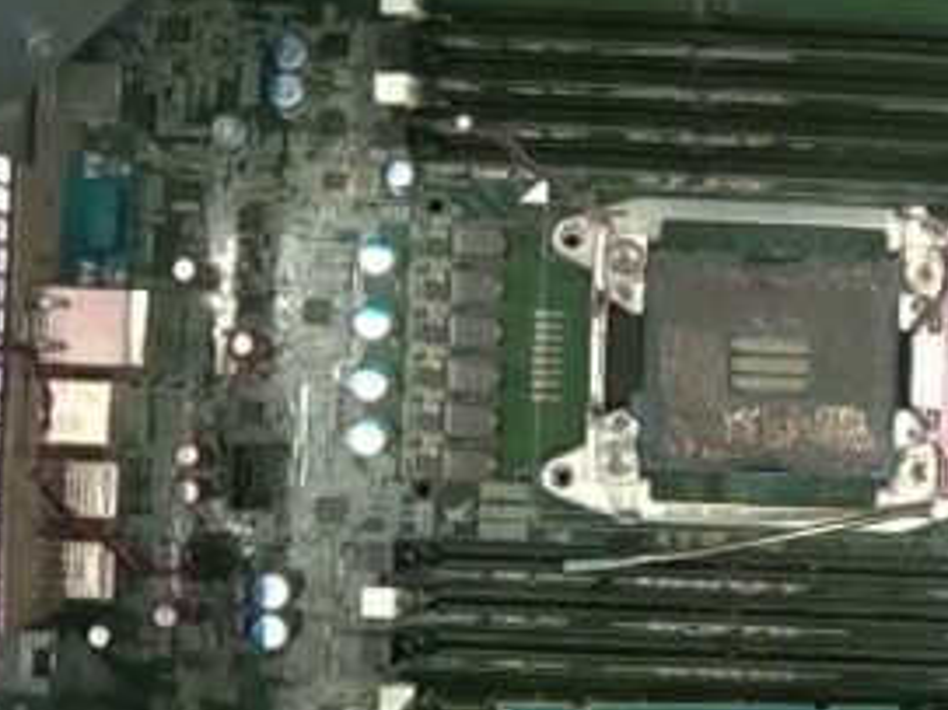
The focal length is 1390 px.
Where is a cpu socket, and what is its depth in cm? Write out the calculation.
Location: (778, 348)
Edges: (759, 525), (773, 203)
Apparent size = √((773 - 759)² + (525 - 203)²) = 322 px
Physical size ≈ 7.5 cm
Distance = focal length · physical size / apparent size = 1390 · 7.5 / 322 = 32.4 cm
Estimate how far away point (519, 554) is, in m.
0.320
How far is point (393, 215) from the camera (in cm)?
32.6
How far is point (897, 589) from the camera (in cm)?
32.3
